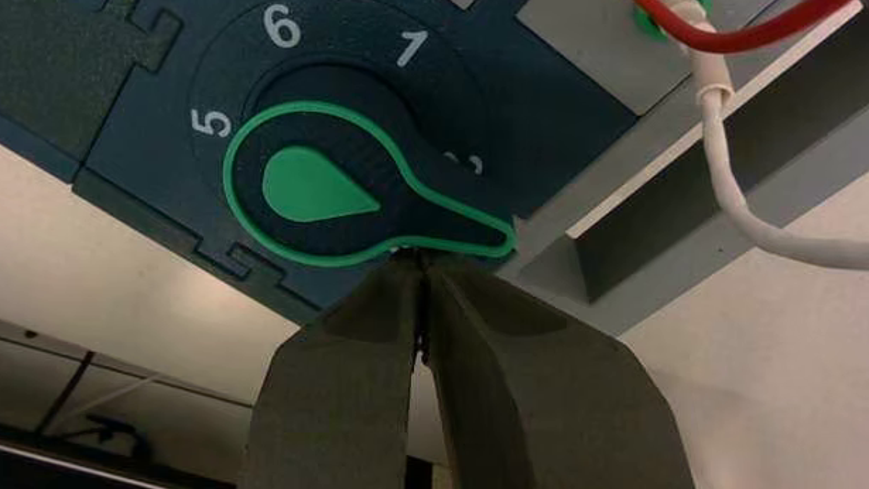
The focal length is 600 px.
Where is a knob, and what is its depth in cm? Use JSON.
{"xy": [331, 185], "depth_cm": 12.5}
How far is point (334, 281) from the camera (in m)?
0.17
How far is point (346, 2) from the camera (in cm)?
12.6
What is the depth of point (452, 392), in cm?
11.2
